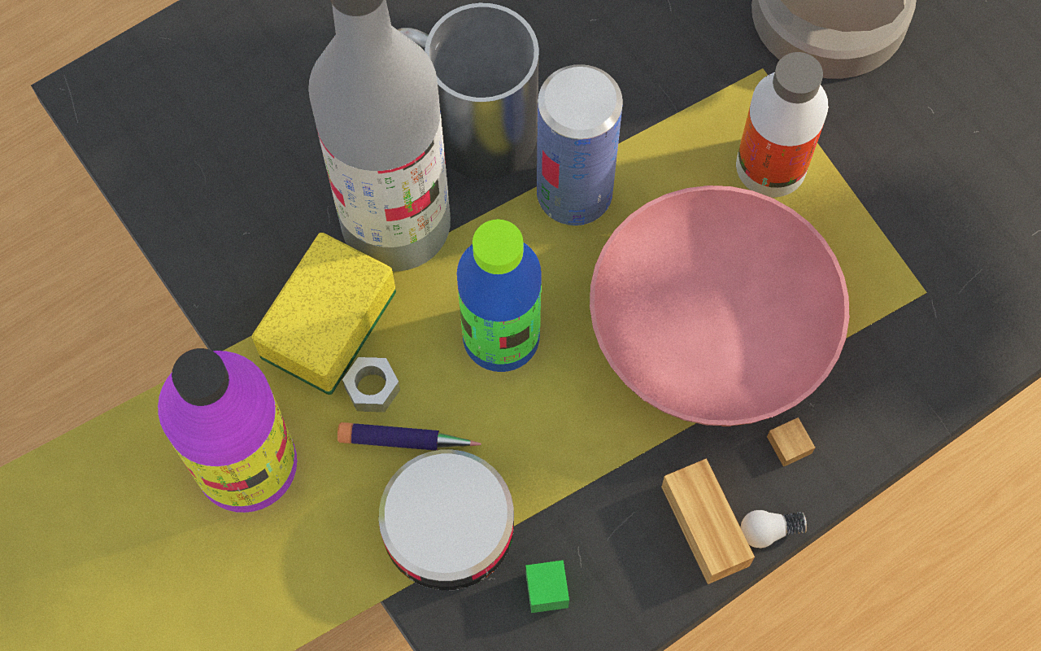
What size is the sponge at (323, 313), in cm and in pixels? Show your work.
Actual size ≈ 9.3 cm
Edges: (287, 372), (362, 253)
Size in the image = √((362 − 287)² + (372 − 253)²) = 141 px
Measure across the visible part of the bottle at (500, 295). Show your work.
Actual size ≈ 5.0 cm
Edges: (459, 295), (540, 295)
Size in the image = 540 − 459 = 81 px
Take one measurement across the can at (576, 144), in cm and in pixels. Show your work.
Actual size ≈ 5.1 cm
Edges: (537, 140), (616, 149)
Size in the image = √((616 − 537)² + (149 − 140)²) = 80 px
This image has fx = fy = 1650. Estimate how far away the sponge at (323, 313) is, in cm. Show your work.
Depth = focal length × actual size / size in the image = 1650 × 9.3 / 141 = 108.8 cm
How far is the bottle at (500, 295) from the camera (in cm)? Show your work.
Depth = focal length × actual size / size in the image = 1650 × 5.0 / 81 = 101.9 cm
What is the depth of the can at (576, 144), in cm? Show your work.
Depth = focal length × actual size / size in the image = 1650 × 5.1 / 80 = 105.2 cm
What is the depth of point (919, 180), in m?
1.157
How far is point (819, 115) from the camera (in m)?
1.068
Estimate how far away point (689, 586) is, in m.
1.050
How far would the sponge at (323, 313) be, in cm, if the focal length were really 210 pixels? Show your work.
Depth = focal length × actual size / size in the image = 210 × 9.3 / 141 = 13.9 cm
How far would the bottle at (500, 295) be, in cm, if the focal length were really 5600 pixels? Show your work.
Depth = focal length × actual size / size in the image = 5600 × 5.0 / 81 = 345.7 cm
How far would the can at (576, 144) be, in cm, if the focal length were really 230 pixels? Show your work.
Depth = focal length × actual size / size in the image = 230 × 5.1 / 80 = 14.7 cm
